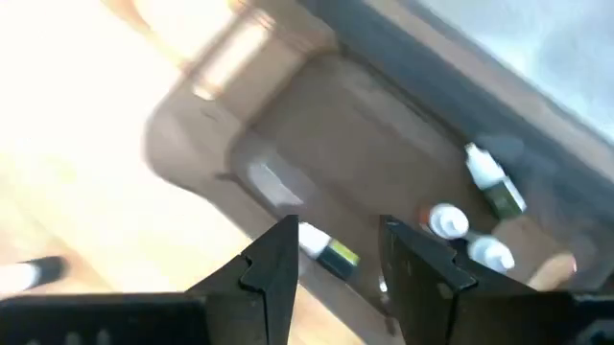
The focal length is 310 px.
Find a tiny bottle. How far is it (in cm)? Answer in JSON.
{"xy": [493, 182], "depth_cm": 19.0}
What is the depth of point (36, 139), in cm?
23.3
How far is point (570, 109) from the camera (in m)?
0.204
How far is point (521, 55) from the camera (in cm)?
21.2
